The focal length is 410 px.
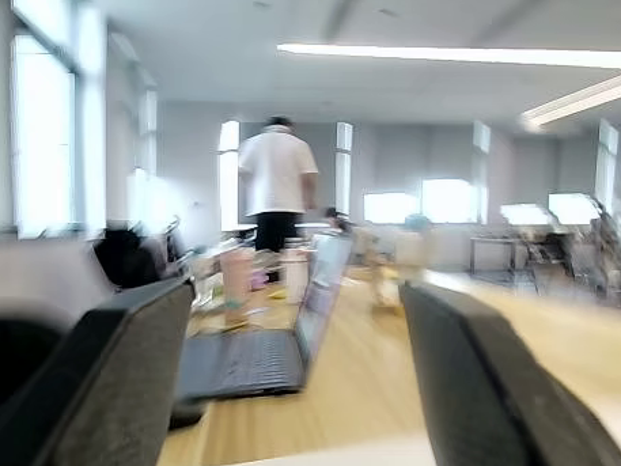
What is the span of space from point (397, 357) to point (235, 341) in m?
0.26

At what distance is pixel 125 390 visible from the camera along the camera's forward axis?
0.211 ft

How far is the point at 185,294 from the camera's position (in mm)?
93

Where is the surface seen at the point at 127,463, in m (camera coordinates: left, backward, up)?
(0.030, -0.064, -0.038)

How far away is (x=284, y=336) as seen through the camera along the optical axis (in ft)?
2.33

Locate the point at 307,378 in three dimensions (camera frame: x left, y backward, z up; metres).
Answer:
(0.004, -0.544, -0.195)

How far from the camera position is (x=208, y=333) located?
72.7cm

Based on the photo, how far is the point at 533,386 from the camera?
6.0 cm

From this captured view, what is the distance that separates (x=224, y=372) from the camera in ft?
1.83

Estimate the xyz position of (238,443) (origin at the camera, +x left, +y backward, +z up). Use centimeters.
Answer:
(7.2, -39.9, -21.1)

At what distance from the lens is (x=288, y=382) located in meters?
0.53

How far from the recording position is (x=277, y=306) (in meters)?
0.91

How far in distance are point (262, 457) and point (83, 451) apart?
37.1 cm

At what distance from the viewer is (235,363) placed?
1.941 feet
